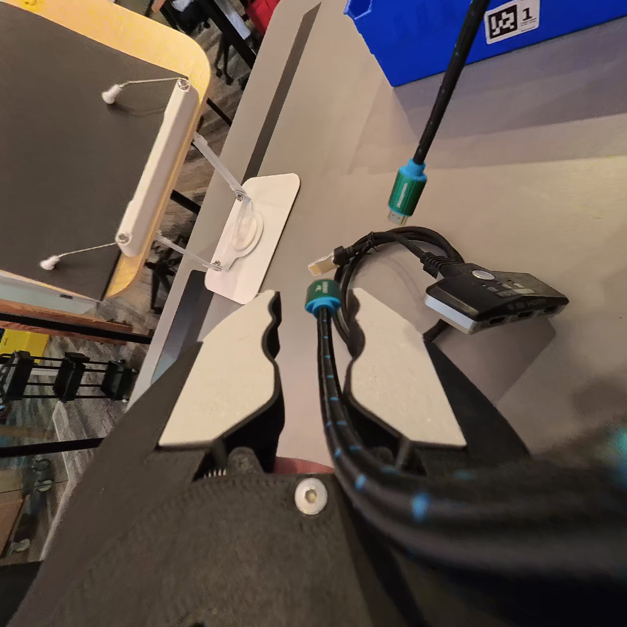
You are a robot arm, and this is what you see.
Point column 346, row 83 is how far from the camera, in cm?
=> 40.9 centimetres
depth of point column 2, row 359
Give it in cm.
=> 206.0 centimetres
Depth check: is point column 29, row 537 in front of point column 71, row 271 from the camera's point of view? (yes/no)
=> no
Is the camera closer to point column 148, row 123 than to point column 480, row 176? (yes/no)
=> no
